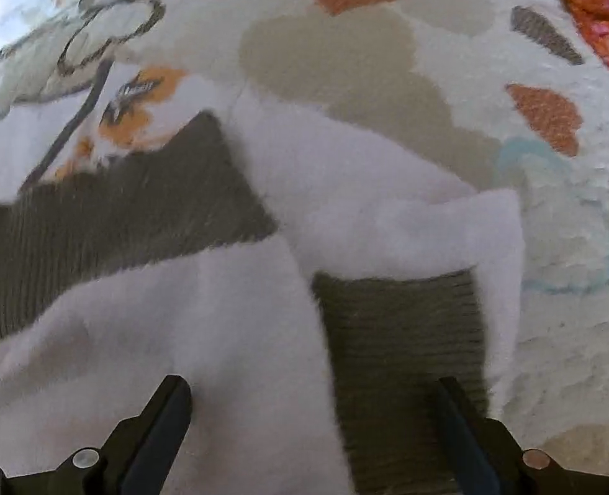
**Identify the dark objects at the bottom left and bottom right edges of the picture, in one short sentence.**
They are the fingers of the gripper.

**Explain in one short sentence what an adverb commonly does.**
An adverb commonly describes a verb, an adjective or another adverb.

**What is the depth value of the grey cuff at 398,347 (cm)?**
12.2 centimeters

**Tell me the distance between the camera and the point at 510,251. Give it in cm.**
13.6 centimeters

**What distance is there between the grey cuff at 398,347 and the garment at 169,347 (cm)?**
7.7 centimeters

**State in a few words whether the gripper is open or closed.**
It is open.

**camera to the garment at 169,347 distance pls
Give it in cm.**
12.0 centimeters

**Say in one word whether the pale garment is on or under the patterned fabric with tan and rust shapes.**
On

